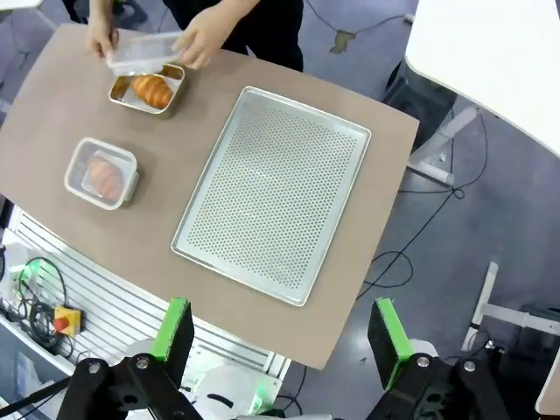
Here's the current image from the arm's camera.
Prompt: Before I pick it up, is the perforated metal baking tray wider than 20 inches? Write 1 for yes and 0 for no.
Response: 0

Prompt: Estimate how far from the lens the bread is. Round it.
Response: 26 inches.

